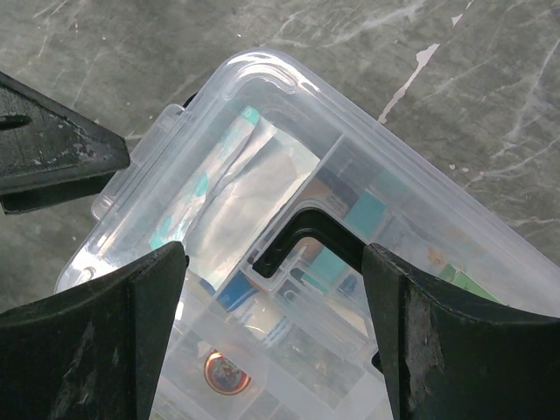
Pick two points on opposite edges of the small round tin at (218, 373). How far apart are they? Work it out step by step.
Real size ≈ 2.4 cm
Edge pixels: (205, 362), (241, 391)
Apparent size = √((241 − 205)² + (391 − 362)²) = 46 px
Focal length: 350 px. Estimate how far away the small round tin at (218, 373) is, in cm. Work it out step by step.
Depth = focal length × real size / apparent size = 350 × 2.4 / 46 = 18.3 cm
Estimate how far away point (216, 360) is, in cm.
17.8
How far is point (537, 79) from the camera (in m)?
0.27
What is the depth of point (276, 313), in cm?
15.7
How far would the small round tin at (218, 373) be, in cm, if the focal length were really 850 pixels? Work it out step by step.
Depth = focal length × real size / apparent size = 850 × 2.4 / 46 = 44.3 cm
